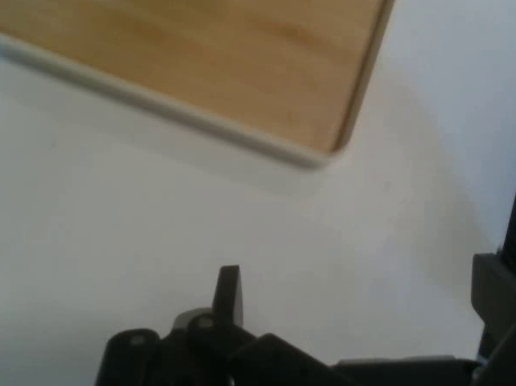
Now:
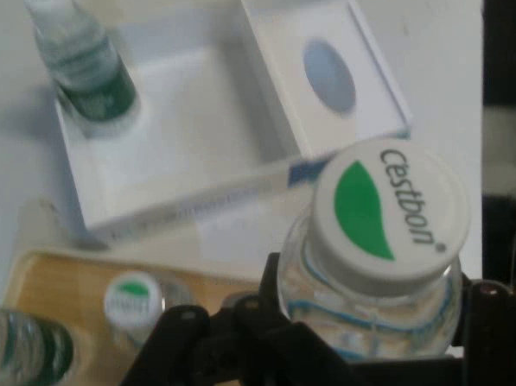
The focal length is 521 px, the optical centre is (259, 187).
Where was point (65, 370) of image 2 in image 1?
out of view
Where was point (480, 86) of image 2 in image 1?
out of view
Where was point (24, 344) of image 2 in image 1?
out of view
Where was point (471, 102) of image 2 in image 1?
out of view
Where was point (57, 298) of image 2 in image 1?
out of view
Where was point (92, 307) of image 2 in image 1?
out of view
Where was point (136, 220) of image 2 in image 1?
out of view
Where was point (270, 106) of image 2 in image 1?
out of view
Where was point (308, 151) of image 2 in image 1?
out of view
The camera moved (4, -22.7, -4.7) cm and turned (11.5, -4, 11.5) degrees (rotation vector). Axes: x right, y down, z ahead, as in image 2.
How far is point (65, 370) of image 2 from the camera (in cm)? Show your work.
In image 1: out of view, so can't triangulate
Depth by eye ≈ 42.3 cm
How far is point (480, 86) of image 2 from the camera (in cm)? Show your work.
In image 1: out of view, so can't triangulate
Depth by eye ≈ 57.2 cm
